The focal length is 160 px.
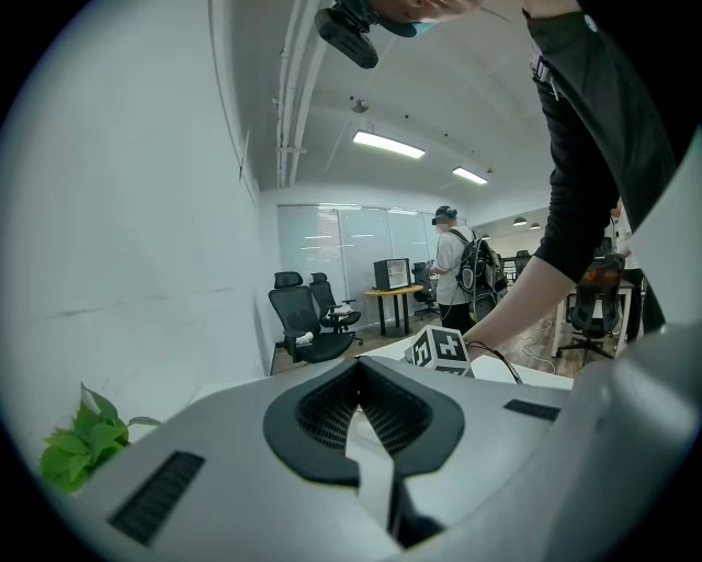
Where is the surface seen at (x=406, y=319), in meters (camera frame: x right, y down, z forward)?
(0.890, 0.689, 2.720)

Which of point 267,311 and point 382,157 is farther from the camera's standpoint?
point 382,157

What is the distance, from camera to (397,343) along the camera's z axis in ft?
2.238

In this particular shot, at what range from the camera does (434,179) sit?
3.897 m

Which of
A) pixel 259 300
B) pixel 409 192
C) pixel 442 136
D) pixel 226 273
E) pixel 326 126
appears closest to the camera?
pixel 226 273

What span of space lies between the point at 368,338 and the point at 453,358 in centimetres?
263.5

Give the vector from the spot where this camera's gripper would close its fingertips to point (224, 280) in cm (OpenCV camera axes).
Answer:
(-78.7, -4.9, 73.5)

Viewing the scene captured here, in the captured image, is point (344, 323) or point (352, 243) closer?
point (344, 323)

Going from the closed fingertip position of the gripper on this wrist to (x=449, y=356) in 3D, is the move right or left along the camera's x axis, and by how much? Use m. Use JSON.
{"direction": "right", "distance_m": 0.124}

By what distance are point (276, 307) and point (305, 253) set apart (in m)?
1.411

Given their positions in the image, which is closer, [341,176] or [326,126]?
[326,126]

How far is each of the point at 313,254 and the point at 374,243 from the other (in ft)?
4.107

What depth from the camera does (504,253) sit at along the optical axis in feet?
13.473

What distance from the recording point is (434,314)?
11.514 feet

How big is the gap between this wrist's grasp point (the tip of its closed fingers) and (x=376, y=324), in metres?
3.310

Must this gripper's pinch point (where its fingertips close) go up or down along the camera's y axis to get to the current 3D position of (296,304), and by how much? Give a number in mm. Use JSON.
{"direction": "down", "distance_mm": 217}

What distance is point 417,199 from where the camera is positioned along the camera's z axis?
12.341ft

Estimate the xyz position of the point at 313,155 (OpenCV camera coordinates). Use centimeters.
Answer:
(-78.3, -237.2, 267.4)

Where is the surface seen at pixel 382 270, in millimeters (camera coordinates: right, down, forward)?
(450, -148, 2635)

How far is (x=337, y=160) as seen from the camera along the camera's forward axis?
292.7cm

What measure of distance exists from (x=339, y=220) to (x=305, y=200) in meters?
0.713

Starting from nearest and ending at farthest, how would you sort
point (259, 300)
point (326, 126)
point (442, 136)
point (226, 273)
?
1. point (226, 273)
2. point (259, 300)
3. point (326, 126)
4. point (442, 136)

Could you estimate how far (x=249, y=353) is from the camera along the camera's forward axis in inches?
42.98

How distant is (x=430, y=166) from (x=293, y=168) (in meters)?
3.208

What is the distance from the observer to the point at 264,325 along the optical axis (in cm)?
194.2

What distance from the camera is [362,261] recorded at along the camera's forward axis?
10.375 ft

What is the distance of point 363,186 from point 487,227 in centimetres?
432.2
